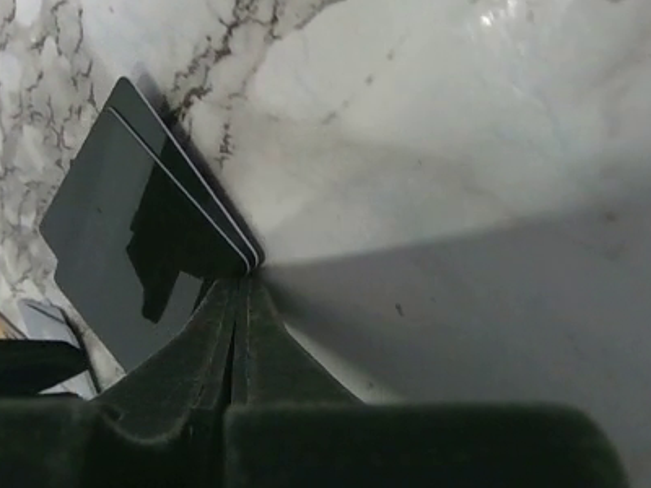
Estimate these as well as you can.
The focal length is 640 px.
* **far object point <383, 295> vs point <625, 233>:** Point <383, 295>.
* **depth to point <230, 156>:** 5 inches.
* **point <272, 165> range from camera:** 5 inches.
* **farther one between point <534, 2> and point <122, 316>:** Point <122, 316>.
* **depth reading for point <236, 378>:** 3 inches.
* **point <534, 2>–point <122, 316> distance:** 6 inches.
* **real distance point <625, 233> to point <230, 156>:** 3 inches.
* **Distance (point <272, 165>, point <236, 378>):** 2 inches.
